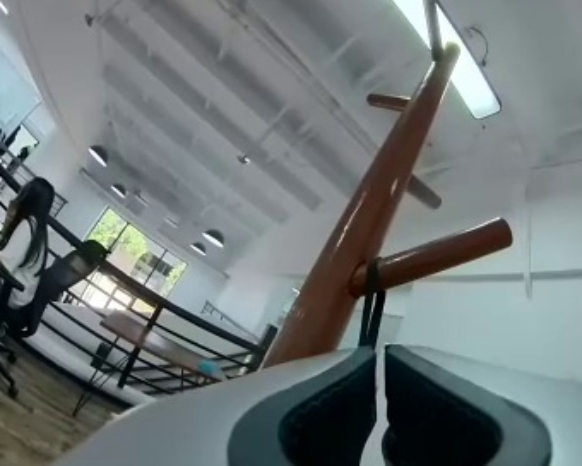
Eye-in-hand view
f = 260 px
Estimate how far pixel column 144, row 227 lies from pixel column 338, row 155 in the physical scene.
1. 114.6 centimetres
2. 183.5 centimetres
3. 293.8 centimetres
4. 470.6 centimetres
4.
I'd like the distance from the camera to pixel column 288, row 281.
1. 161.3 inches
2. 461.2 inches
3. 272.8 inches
1.
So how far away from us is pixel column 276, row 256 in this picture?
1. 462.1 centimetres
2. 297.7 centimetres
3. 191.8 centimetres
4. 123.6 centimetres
1.
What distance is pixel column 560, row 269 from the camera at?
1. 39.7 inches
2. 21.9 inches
1.
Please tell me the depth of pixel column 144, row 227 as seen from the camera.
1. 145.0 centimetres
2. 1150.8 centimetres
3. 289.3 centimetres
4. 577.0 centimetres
4.
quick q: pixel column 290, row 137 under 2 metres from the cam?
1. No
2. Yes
1.
